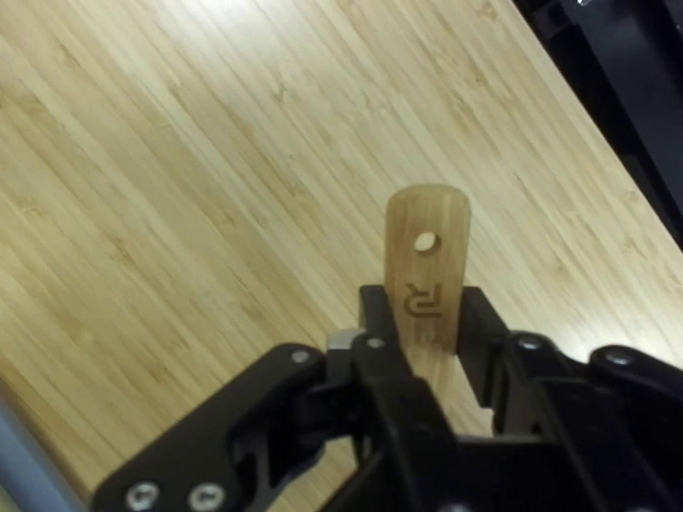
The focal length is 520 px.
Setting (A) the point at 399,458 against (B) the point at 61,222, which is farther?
(B) the point at 61,222

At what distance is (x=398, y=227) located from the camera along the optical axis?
15.5cm

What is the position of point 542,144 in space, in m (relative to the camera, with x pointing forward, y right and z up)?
(0.251, 0.096, 0.053)

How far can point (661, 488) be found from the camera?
0.075m

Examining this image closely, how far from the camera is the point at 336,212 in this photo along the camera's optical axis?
24.7cm

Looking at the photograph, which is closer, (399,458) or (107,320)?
(399,458)

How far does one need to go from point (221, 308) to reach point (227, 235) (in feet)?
0.116

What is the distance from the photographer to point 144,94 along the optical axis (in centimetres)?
23.1

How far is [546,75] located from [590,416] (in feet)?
0.642

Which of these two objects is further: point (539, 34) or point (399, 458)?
point (539, 34)

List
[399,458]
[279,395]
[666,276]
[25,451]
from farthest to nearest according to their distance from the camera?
[666,276] > [25,451] > [279,395] > [399,458]

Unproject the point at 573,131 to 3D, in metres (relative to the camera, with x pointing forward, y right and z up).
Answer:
(0.251, 0.111, 0.059)

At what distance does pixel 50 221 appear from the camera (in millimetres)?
235

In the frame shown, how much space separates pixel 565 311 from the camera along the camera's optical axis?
264 millimetres

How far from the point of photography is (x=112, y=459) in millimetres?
256

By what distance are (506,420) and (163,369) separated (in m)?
0.176

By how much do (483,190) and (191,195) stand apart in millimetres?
138

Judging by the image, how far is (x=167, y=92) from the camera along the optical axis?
23.2 cm

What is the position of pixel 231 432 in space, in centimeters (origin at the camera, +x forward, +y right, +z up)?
(9.3, -2.0, -3.2)

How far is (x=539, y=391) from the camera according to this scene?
0.340 feet

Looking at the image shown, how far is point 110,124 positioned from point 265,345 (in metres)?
0.124

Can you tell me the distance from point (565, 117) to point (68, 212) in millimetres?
236

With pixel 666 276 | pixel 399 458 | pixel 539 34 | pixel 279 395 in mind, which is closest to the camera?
pixel 399 458
